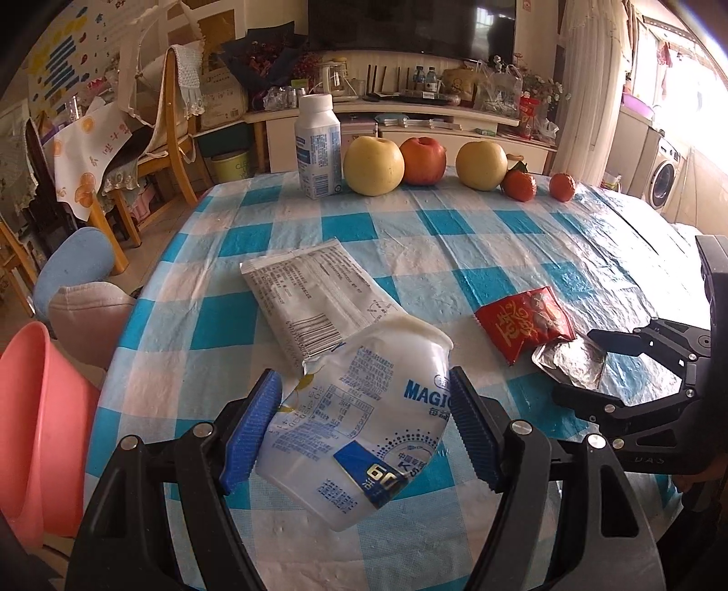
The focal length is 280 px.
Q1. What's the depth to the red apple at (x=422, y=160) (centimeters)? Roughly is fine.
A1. The red apple at (x=422, y=160) sits about 33 cm away.

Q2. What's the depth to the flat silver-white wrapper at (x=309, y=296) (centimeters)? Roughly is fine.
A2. The flat silver-white wrapper at (x=309, y=296) sits about 19 cm away.

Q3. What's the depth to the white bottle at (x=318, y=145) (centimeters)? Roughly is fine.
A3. The white bottle at (x=318, y=145) sits about 29 cm away.

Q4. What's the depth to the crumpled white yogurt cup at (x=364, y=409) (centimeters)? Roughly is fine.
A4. The crumpled white yogurt cup at (x=364, y=409) sits about 10 cm away.

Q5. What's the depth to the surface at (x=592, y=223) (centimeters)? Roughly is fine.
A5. The surface at (x=592, y=223) sits about 34 cm away.

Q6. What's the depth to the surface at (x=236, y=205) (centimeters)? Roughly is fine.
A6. The surface at (x=236, y=205) sits about 34 cm away.

